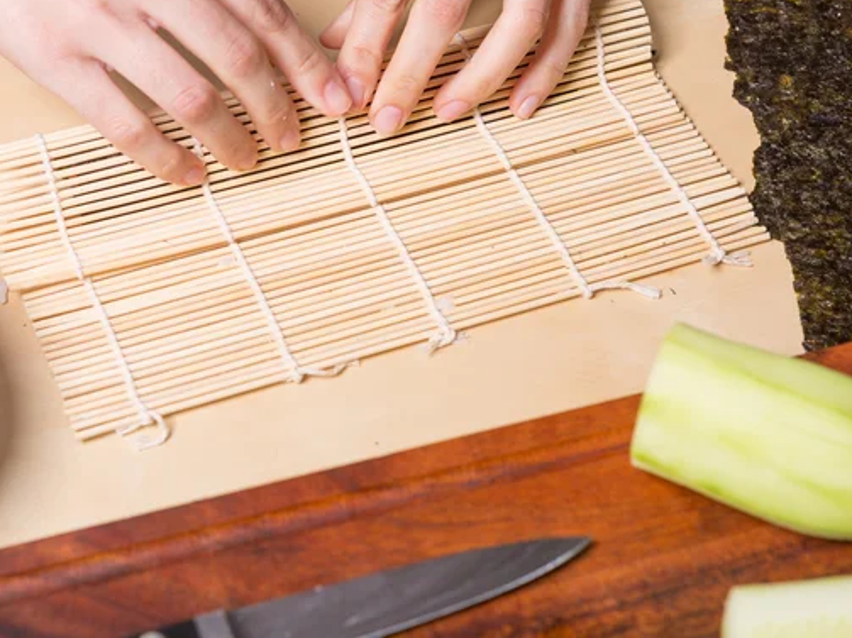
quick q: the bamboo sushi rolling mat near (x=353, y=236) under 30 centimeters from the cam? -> No.
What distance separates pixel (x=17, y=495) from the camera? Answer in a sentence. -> Looking through the camera, pixel (x=17, y=495) is about 53.5 centimeters away.
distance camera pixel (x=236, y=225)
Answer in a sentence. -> Pixel (x=236, y=225) lies at roughly 58.0 centimeters from the camera.
